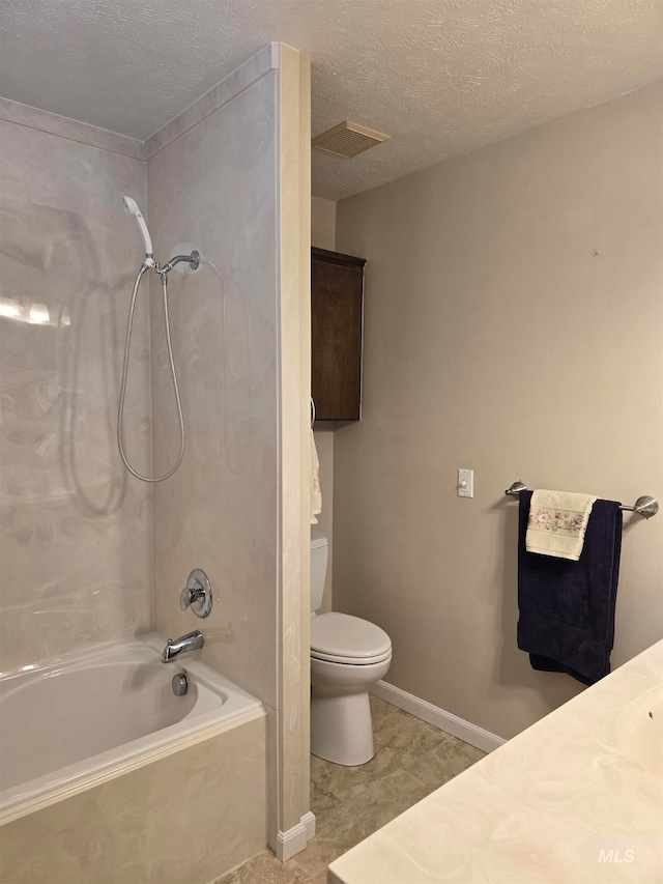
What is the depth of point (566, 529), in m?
2.176
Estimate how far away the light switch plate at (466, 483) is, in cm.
260.2
